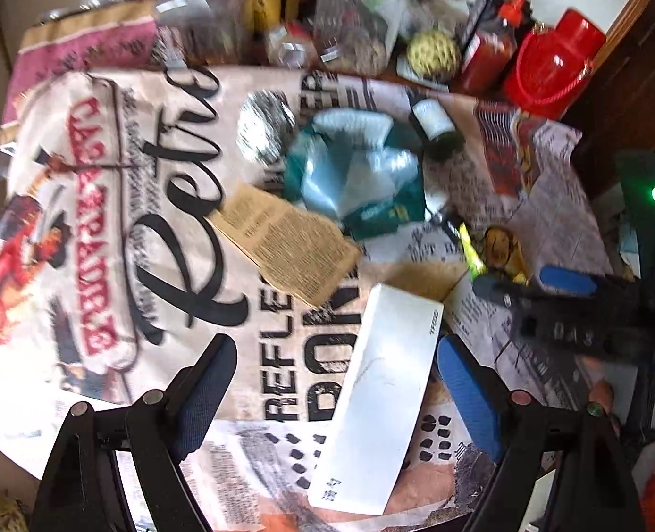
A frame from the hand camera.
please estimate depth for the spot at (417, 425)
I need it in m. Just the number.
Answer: 0.176
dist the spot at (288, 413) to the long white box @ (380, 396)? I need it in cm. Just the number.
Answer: 6.1
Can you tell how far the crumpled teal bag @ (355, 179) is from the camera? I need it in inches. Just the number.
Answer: 6.9
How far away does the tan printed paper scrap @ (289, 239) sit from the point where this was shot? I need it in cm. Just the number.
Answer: 16.0
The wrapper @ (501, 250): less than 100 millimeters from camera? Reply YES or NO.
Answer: NO.
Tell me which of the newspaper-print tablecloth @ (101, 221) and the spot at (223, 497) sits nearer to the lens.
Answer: spot at (223, 497)
